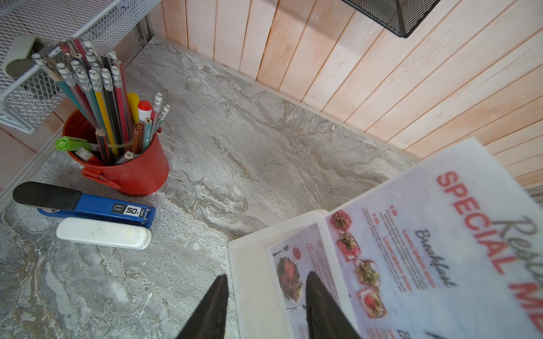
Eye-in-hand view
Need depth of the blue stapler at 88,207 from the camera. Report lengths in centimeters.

25.6 cm

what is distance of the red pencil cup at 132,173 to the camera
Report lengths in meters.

0.248 m

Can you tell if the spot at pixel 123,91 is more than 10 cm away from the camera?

yes

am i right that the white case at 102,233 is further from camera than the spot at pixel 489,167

yes

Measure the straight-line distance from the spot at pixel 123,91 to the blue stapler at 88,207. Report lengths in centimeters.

16.0 cm

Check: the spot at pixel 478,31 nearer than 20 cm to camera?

no

